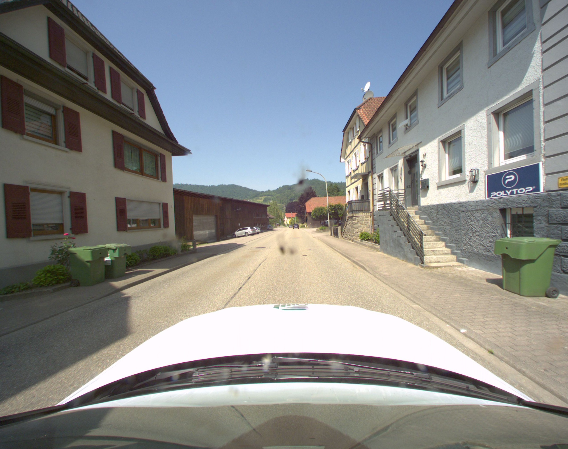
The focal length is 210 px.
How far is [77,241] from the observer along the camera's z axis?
25.4ft

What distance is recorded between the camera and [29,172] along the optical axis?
254 inches

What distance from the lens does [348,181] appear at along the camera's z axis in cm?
2032

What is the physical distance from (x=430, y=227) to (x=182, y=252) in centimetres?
1235

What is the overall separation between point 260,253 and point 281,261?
2783mm

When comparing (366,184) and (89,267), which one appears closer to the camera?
(89,267)

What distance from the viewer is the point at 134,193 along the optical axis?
1061cm

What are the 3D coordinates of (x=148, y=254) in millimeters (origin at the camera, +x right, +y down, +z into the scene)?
(-7391, 1647, 11245)

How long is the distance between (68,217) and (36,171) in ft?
5.43

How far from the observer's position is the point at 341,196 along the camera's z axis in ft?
211

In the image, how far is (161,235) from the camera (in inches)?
493

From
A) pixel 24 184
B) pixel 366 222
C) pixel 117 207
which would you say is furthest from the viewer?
pixel 366 222

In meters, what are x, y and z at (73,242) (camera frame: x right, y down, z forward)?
(-7.65, 0.68, 7.60)

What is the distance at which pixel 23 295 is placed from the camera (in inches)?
204

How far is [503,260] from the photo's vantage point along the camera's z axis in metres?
4.25

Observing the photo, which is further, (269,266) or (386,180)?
(386,180)

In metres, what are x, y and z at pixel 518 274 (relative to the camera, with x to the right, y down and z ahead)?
(4.30, 0.94, 3.97)

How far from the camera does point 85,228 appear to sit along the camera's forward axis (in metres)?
7.95

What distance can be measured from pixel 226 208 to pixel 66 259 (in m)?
32.3

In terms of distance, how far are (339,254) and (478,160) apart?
6289 millimetres

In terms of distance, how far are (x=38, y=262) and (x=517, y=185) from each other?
13.1 m

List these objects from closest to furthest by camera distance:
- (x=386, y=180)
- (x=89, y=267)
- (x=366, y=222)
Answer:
(x=89, y=267), (x=386, y=180), (x=366, y=222)

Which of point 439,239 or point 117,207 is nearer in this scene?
point 439,239
